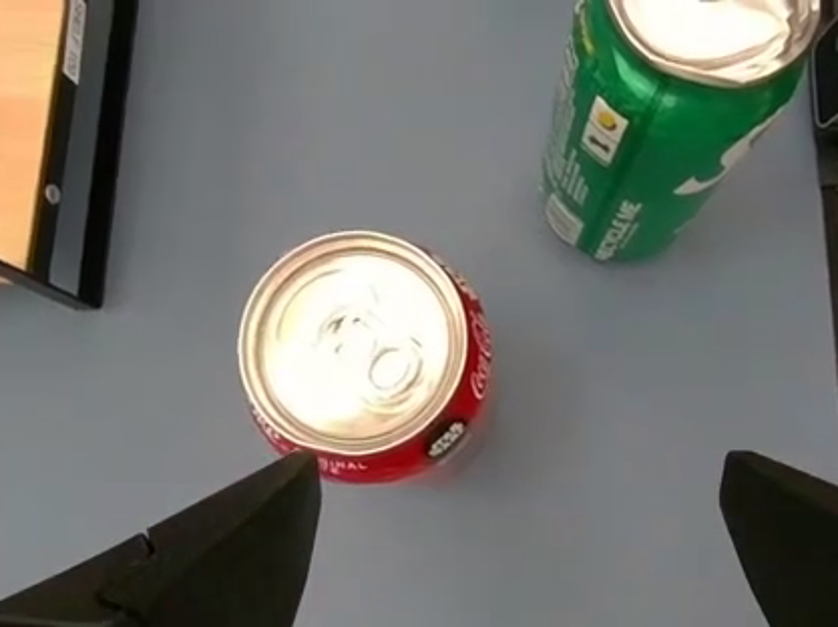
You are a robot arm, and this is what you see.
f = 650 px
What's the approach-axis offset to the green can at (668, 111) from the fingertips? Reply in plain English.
In the gripper's forward direction, the gap from the tips to the green can at (668, 111) measures 89 mm.
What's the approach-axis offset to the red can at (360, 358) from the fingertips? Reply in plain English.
In the gripper's forward direction, the gap from the tips to the red can at (360, 358) measures 45 mm.
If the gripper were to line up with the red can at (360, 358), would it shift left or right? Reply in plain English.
Relative to the end effector, the red can at (360, 358) falls on the left.
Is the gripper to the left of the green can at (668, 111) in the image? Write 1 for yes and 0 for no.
1
